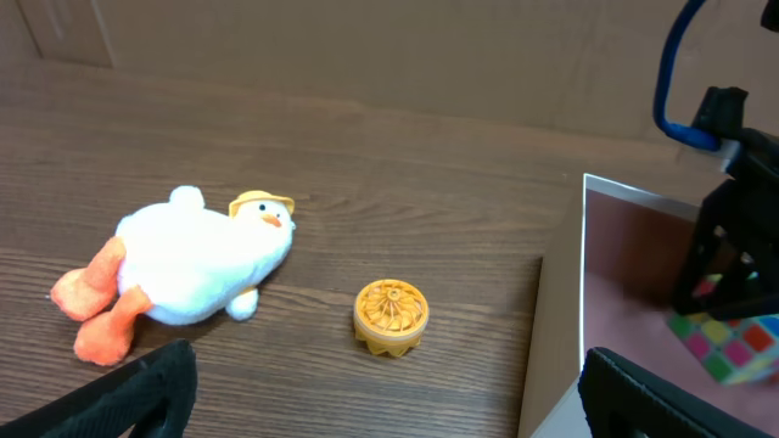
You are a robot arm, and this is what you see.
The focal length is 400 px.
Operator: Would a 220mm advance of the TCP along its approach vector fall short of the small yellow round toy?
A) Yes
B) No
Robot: B
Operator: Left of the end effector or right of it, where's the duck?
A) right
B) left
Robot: B
